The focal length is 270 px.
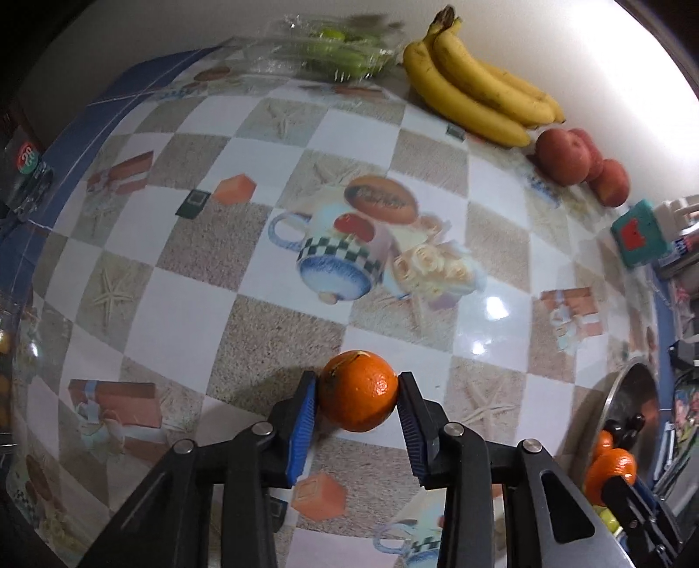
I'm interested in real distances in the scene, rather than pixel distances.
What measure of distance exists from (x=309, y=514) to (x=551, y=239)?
29.0 cm

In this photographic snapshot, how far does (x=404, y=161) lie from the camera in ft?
0.619

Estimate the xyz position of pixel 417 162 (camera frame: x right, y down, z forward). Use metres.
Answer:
(0.051, -0.117, 0.190)

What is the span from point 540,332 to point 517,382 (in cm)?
4.7

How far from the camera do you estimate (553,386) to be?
161 millimetres

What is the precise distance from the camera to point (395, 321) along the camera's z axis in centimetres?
15.5

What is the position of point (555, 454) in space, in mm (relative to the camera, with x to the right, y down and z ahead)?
(163, 119, 146)

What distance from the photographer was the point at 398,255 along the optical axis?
6.53 inches

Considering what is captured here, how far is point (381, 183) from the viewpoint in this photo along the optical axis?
0.179 m

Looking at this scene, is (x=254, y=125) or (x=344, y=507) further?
(x=254, y=125)

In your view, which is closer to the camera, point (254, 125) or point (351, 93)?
point (254, 125)

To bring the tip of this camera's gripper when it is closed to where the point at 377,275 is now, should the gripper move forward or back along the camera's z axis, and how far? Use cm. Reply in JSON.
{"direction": "forward", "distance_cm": 3.0}

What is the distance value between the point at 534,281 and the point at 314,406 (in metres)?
0.188

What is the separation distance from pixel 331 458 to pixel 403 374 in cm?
6.3

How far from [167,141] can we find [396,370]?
268mm

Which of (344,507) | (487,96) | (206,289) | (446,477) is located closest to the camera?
(446,477)

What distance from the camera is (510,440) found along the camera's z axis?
14.5 centimetres

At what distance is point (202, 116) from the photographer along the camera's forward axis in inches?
6.87

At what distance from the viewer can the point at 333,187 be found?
0.173 metres

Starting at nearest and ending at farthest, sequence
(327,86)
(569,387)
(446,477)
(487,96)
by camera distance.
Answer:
1. (446,477)
2. (569,387)
3. (487,96)
4. (327,86)

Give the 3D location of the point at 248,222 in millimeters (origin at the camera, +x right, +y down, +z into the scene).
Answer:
(-68, -54, 157)

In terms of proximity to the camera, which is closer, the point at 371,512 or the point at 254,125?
the point at 371,512

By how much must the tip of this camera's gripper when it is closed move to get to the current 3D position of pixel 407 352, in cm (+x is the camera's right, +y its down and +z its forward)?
(3.1, -0.9, 2.0)

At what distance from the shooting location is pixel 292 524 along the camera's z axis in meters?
0.112

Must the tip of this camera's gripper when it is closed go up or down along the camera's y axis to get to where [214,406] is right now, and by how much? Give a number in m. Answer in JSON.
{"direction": "down", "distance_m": 0.019}

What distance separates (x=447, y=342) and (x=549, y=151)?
262 millimetres

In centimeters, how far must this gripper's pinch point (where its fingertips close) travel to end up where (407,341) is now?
4.1
